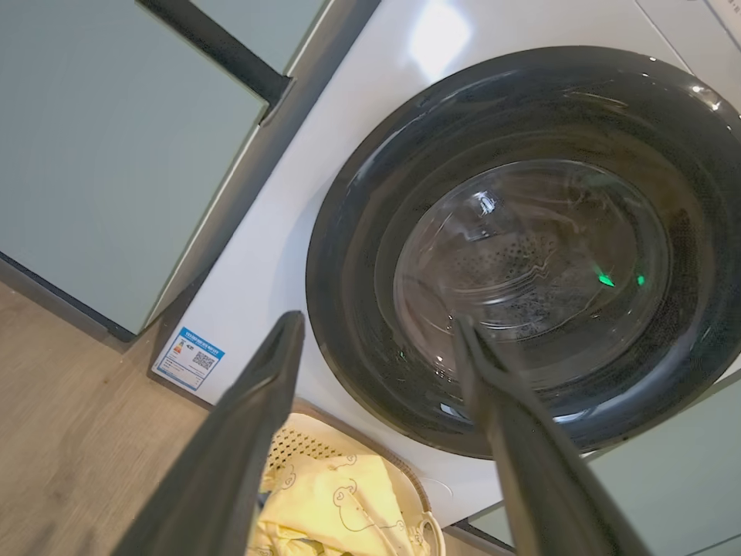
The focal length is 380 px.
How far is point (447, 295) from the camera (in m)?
0.47
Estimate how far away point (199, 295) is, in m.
0.49
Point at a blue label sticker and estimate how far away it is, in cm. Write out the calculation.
Position in the image: (191, 357)
Opposite edges: (169, 347), (209, 373)
Apparent size = sqrt((209 - 169)**2 + (373 - 347)**2) = 48 px
Physical size ~ 6.9 cm
Distance from the camera = focal length * physical size / apparent size = 380 * 6.9 / 48 = 54.6 cm
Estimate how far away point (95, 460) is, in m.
0.48
